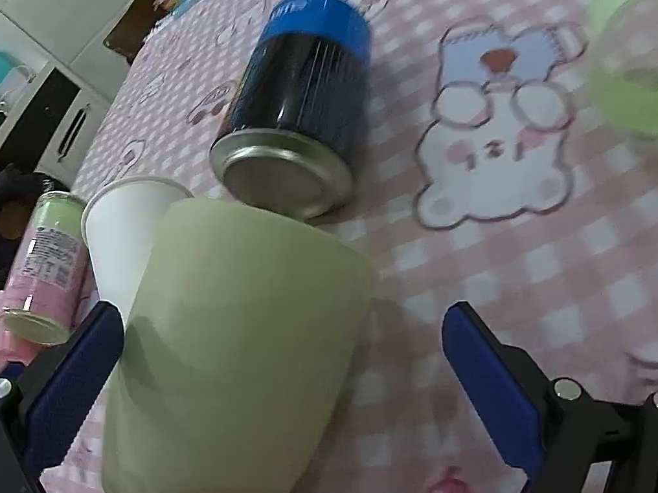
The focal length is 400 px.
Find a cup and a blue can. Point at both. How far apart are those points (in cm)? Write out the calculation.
Cup: pixel (249, 310), depth ≈ 9.9 cm
Blue can: pixel (284, 144), depth ≈ 15.2 cm
Offset in the image plane ≈ 5.0 cm
Depth offset = 15.2 - 9.9 = 5.3 cm
Total distance = √(offset in the image plane² + depth offset²) = √(5.0² + 5.3²) = 7.3 cm
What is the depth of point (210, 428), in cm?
8.9
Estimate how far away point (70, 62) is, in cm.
140.3
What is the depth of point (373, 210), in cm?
17.8
